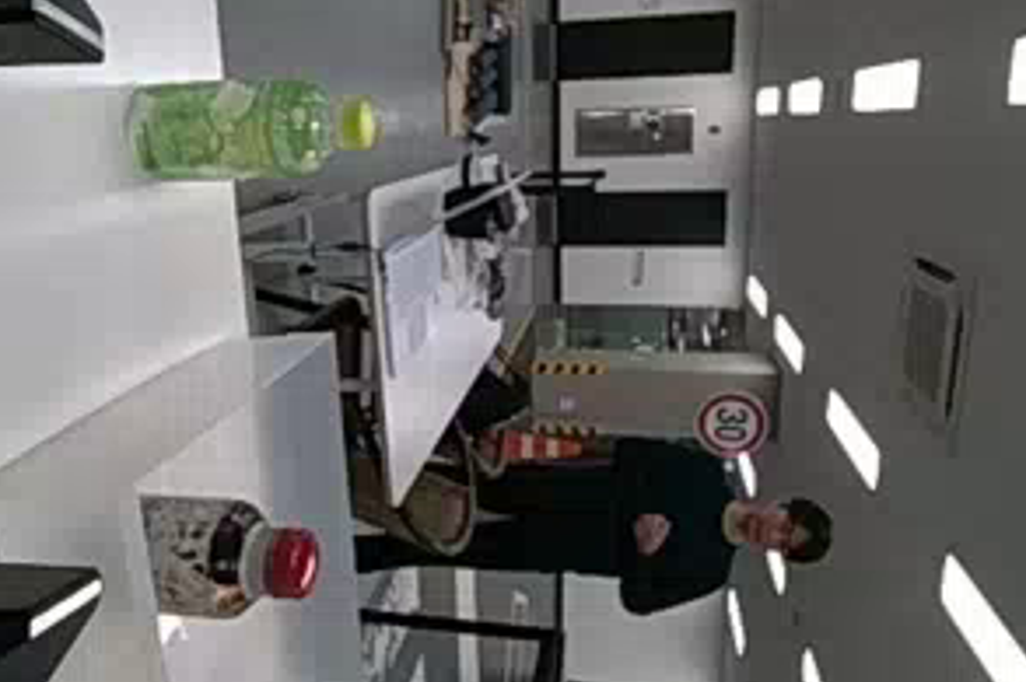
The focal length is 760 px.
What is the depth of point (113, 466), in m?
0.366
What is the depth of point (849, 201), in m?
5.407
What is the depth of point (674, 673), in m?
9.963
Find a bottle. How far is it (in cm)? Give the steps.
Pixel: (215, 131)
Opposite edges: (131, 129), (376, 129)
Size in pixels = 376 - 131 = 245 px
True size ~ 15.6 cm
Distance from the camera = focal length * true size / size in pixels = 760 * 15.6 / 245 = 48.4 cm
